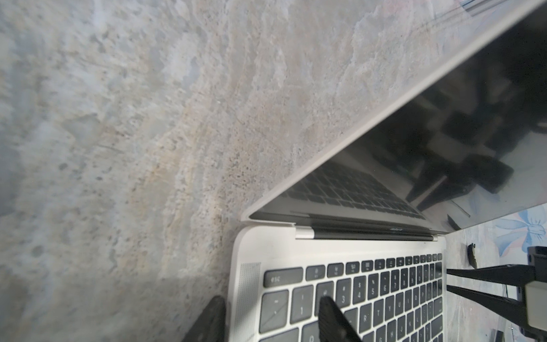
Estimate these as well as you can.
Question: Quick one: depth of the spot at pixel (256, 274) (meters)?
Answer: 0.097

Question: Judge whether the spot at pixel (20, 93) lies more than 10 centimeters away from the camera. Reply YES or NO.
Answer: NO

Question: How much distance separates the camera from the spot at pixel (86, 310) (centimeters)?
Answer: 6.9

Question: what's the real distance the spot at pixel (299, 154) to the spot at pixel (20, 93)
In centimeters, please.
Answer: 11.1

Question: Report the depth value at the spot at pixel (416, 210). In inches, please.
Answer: 5.5

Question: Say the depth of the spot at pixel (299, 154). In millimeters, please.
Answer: 133

